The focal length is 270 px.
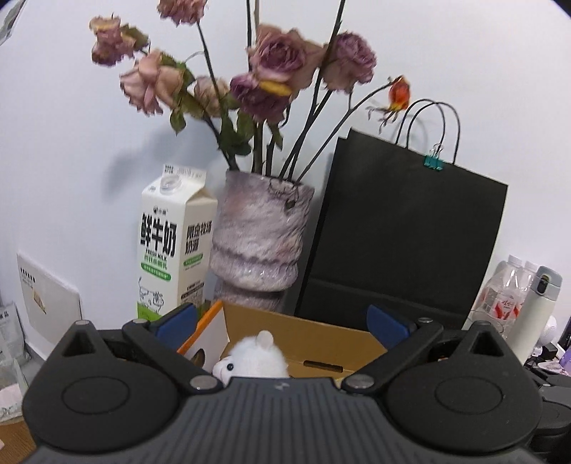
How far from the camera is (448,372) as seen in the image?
0.183 feet

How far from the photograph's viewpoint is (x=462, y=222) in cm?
30.5

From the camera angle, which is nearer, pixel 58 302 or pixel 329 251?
pixel 329 251

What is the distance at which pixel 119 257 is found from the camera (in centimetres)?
52.3

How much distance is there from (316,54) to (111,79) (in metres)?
0.516

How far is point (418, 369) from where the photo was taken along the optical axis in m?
0.060

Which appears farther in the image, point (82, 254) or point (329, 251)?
point (82, 254)

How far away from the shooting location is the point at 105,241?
522 mm

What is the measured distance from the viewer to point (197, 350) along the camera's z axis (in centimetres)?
26.4

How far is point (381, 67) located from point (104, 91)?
0.593 meters

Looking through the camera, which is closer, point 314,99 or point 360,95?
point 314,99

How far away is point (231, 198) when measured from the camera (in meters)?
0.334

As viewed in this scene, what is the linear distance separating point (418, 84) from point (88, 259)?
2.680ft

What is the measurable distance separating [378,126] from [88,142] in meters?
0.627

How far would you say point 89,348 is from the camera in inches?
2.79

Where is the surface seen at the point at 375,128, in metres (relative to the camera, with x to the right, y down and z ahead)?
(0.152, -0.182, 0.394)

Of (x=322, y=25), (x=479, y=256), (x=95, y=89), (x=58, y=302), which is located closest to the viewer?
(x=479, y=256)

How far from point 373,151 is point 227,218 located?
20.8 centimetres

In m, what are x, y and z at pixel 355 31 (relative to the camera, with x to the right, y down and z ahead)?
(0.128, -0.366, 0.353)

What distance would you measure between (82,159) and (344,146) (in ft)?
1.945

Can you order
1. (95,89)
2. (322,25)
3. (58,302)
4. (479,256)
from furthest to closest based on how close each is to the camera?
1. (58,302)
2. (95,89)
3. (322,25)
4. (479,256)

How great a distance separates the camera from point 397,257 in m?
0.331

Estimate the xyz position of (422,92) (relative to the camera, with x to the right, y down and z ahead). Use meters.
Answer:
(0.241, -0.253, 0.366)
